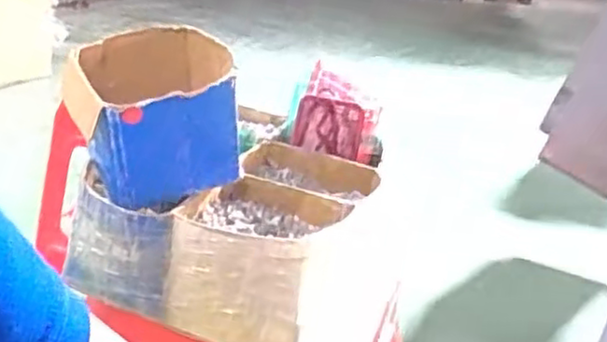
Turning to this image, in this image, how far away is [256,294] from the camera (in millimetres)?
593

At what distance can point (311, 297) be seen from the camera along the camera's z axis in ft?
2.004

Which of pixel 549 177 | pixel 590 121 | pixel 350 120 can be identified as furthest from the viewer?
pixel 549 177

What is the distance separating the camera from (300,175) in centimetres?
80.9

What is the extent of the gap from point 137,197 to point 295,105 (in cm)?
33.7

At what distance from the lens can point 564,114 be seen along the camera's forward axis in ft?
3.805

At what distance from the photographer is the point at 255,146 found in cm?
79.7

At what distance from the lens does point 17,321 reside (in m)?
0.243

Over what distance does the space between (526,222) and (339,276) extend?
1962mm

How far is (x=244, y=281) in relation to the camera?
0.592 metres

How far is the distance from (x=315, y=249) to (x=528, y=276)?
1.374 metres

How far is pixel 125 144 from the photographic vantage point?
576 millimetres

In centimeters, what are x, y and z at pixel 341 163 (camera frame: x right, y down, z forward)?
(3.8, -1.0, 81.2)

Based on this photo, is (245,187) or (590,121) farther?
(590,121)

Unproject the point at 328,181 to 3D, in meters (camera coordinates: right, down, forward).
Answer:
(0.023, 0.011, 0.806)

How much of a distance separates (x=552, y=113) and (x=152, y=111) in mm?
784

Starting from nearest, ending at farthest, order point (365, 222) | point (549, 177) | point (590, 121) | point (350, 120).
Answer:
point (365, 222) < point (350, 120) < point (590, 121) < point (549, 177)

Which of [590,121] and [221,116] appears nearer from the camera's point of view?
[221,116]

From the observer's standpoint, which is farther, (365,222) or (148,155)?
(365,222)

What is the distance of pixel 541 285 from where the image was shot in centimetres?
176.9

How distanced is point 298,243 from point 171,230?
110 mm

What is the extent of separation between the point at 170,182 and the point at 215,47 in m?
0.149

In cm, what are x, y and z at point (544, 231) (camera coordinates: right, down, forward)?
(76.3, 18.9, 247.3)
